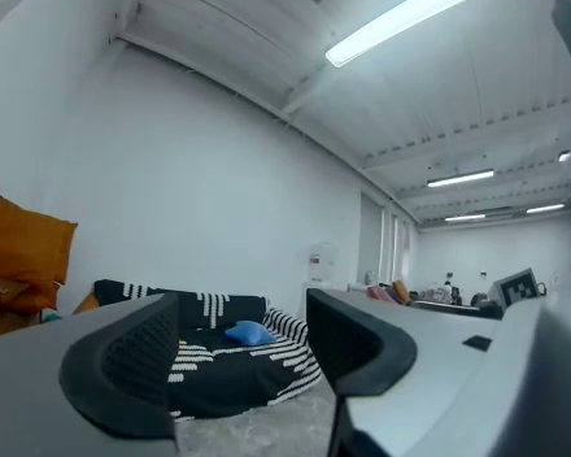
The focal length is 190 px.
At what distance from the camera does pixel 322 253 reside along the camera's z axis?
7.553 feet

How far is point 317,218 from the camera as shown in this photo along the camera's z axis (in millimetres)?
2545

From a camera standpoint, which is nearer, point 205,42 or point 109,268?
point 109,268

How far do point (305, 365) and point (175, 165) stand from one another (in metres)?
1.838

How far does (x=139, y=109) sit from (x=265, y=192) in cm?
142.9

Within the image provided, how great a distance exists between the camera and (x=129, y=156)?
3.657ft

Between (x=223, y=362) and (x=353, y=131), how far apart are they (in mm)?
2818

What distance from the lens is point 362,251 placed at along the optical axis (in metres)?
3.450

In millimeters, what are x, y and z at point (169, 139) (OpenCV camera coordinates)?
(-947, -730, 1325)

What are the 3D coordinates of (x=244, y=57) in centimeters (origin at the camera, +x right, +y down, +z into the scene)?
(-31.6, -160.8, 141.2)

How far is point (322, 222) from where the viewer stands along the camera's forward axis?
8.573ft

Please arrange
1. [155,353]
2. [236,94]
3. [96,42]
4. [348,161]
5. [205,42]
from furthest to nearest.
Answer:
1. [348,161]
2. [236,94]
3. [205,42]
4. [96,42]
5. [155,353]

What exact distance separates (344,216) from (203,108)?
239.9cm

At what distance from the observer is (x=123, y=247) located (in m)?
1.120

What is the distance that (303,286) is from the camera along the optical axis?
2349 millimetres

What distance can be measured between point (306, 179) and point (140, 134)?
1911 millimetres

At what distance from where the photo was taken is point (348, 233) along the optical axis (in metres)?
3.047

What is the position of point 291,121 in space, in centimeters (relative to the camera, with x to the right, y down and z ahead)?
(10.5, -122.7, 208.0)

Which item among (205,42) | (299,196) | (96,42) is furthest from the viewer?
(299,196)

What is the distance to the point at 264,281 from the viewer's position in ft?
6.457

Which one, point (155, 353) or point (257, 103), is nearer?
point (155, 353)

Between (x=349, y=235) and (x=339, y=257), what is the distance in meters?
0.427
